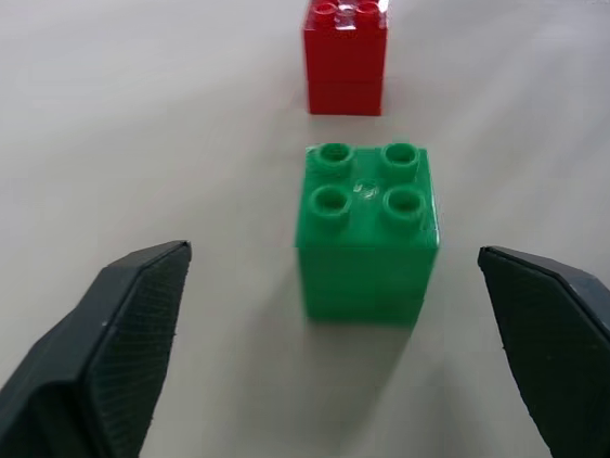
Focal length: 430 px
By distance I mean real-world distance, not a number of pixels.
Q1. Next, the distance between the point at <368, 372> and the point at <347, 160>.
A1. 2.1 inches

Q2. Between the point at <398, 160> and the point at <339, 84>, how much farther out is the latter?
A2. 2.6 inches

Q3. What distance is the point at <180, 246> from the camera at?
A3. 3.7 inches

Q4. Can you measure the point at <364, 432> to the point at <180, 246>?
A4. 2.4 inches

